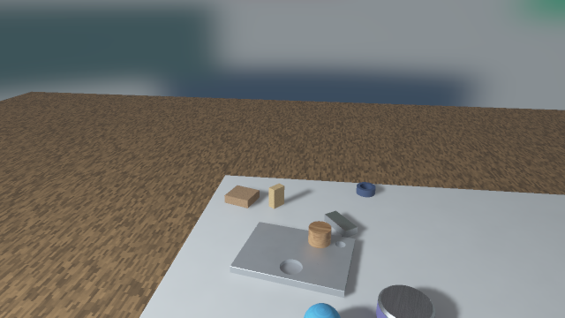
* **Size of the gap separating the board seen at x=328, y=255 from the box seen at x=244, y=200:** 8.4 centimeters
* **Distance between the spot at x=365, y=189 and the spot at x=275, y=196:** 23.9 centimeters
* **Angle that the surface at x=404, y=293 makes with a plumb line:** 90°
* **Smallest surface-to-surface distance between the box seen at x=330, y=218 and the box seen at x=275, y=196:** 11.6 centimeters
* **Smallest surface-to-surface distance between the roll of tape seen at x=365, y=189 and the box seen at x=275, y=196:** 19.8 centimeters
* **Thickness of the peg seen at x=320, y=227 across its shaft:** 4.5 centimeters
